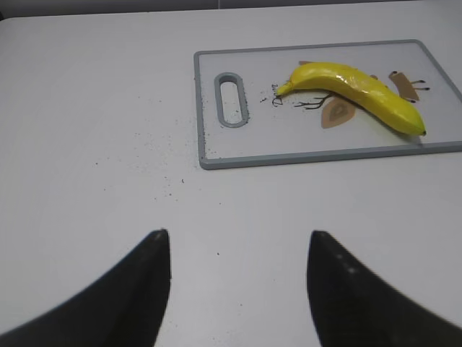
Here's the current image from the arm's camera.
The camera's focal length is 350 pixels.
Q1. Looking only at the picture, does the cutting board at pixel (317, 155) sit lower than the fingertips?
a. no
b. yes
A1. a

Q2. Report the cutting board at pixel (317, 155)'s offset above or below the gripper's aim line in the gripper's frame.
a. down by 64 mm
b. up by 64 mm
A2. a

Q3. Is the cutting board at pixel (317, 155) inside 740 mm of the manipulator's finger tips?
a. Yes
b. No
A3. a

